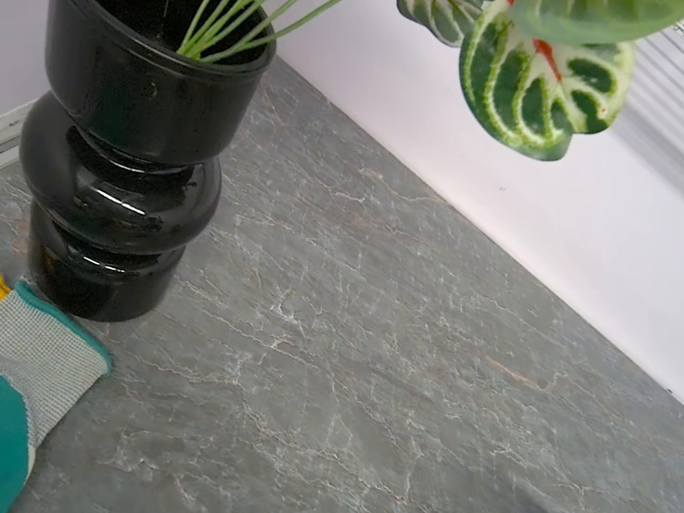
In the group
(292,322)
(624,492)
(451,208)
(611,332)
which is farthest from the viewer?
(611,332)

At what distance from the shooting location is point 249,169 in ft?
1.486

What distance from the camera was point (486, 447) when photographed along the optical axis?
0.407 meters

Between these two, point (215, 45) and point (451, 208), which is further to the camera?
point (451, 208)

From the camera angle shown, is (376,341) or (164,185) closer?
(164,185)

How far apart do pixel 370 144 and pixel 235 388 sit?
37.7cm

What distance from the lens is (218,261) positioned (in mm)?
365

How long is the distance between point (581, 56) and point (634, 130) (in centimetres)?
46.0

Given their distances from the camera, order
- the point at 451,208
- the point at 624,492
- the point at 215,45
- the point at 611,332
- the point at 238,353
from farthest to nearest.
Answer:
1. the point at 611,332
2. the point at 451,208
3. the point at 624,492
4. the point at 238,353
5. the point at 215,45

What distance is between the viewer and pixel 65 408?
0.758ft

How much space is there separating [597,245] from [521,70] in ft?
1.695

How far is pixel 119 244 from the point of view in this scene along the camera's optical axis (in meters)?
0.236

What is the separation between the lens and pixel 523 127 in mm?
194

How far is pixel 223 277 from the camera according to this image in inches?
14.07

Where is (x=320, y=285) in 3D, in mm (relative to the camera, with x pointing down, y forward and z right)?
(25, 410, -21)

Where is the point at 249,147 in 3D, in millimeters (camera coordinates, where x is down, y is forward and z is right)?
(-99, 471, -93)

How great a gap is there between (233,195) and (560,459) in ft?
1.244

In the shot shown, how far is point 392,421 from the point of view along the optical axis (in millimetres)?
366

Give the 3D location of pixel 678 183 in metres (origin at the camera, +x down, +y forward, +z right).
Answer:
(-0.074, 0.583, 0.371)

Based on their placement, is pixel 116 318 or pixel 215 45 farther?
pixel 116 318

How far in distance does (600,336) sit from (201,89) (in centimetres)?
61.0

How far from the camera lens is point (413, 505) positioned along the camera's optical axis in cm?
33.3

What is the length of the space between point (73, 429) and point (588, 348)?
572mm
